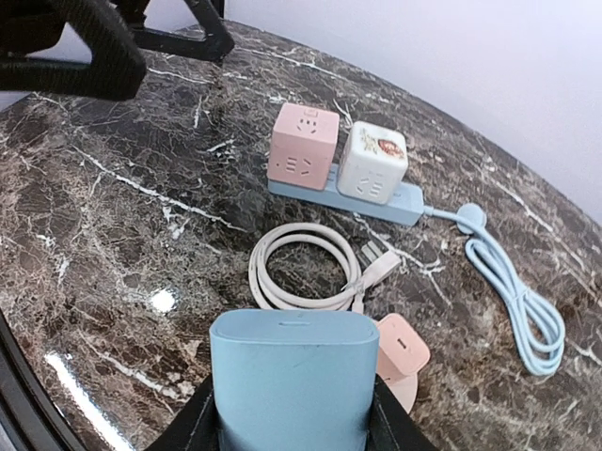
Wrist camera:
<question>For an arm entering from the right edge of the camera's view, which of the pink cube at 306,131 or the blue power strip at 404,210 is first in line?</question>
<answer>the blue power strip</answer>
<question>In a Cartesian frame with y pointing up over the image, would subtracting the y of the pink cube at 306,131 from the y of the blue power strip give a negative or positive number?</question>
<answer>negative</answer>
<question>Sweeping a ruler's edge top-to-bottom across the picture, which object does it meet first, the pink cube at 306,131 or the blue power strip?</question>
<answer>the pink cube</answer>
<question>Suppose the arm on whichever side of the frame is closer handles the blue power strip. Is that the left-side arm?</question>
<answer>no</answer>
